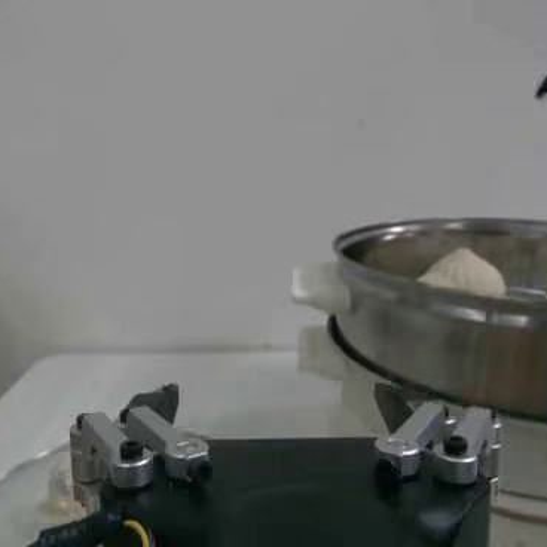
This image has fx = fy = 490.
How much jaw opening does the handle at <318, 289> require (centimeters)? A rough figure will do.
4 centimeters

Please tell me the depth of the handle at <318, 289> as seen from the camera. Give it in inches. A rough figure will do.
15 inches

